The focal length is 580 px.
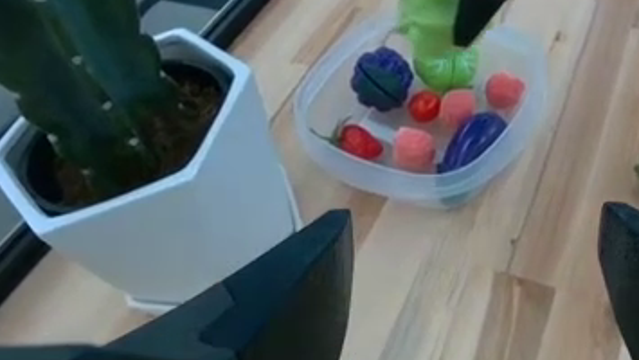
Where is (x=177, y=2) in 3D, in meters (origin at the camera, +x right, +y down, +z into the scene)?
(-0.525, -0.670, 2.259)

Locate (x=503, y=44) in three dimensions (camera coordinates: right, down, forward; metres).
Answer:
(0.143, -0.106, 0.434)

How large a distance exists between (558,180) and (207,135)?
0.243 metres

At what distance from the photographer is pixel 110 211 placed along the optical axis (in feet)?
0.976

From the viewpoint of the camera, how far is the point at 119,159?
318 mm

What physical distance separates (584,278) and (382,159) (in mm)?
169

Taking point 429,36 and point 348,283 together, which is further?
point 429,36

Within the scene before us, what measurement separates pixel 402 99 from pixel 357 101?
52 mm

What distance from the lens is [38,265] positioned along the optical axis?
47.5cm

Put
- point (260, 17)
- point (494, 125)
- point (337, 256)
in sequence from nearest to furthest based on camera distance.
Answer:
point (337, 256), point (494, 125), point (260, 17)

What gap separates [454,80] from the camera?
0.436 meters

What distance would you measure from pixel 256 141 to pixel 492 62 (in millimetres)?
215

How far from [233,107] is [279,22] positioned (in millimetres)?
300

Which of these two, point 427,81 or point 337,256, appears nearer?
point 337,256

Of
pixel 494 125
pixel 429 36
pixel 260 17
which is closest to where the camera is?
pixel 429 36

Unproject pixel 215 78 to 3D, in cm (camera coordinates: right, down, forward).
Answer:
(-5.8, -5.9, 34.6)

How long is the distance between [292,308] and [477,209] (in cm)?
34.7

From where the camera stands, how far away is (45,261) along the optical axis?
0.476m

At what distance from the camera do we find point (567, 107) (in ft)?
1.422

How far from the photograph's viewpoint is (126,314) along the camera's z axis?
1.407ft

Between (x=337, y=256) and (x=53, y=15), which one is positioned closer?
(x=337, y=256)

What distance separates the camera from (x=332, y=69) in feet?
1.550

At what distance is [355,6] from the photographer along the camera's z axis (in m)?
0.579
